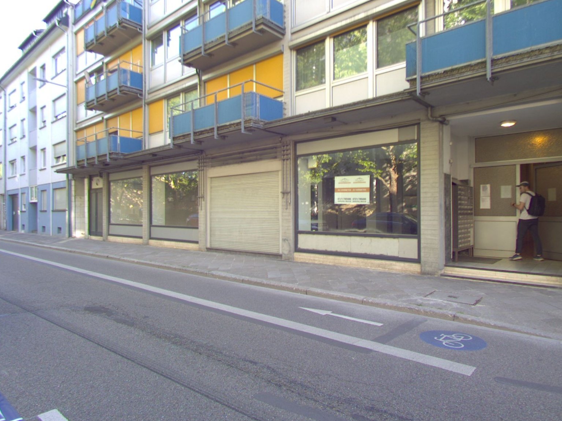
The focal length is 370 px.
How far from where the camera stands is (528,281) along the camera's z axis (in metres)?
7.00

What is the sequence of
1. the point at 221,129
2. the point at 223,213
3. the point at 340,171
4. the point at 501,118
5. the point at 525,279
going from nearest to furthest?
the point at 525,279 < the point at 501,118 < the point at 221,129 < the point at 223,213 < the point at 340,171

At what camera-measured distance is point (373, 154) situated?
9.93m

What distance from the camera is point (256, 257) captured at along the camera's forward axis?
11.4m

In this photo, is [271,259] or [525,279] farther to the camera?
[271,259]

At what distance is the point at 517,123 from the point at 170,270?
9342mm

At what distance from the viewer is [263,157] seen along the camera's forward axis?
440 inches

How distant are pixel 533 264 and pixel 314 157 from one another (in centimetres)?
577

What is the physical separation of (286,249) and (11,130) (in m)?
31.1

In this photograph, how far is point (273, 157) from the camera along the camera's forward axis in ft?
36.0

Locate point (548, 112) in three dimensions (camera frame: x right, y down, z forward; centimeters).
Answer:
(549, -195, 757)

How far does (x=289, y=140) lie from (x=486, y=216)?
218 inches

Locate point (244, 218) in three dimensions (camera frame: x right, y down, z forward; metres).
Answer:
(-1.18, 0.25, 11.77)

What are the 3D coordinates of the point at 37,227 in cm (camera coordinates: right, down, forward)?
(-1704, 116, 2536)

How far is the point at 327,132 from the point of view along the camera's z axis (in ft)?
31.5

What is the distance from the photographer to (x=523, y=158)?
8.92 metres

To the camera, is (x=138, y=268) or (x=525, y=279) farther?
(x=138, y=268)

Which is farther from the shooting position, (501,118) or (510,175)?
(510,175)

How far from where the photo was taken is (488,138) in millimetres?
9391

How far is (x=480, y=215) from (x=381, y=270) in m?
3.11

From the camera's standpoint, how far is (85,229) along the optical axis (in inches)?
781

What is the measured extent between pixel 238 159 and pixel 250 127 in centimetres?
251

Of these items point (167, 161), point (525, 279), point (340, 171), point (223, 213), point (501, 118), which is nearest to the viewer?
point (525, 279)
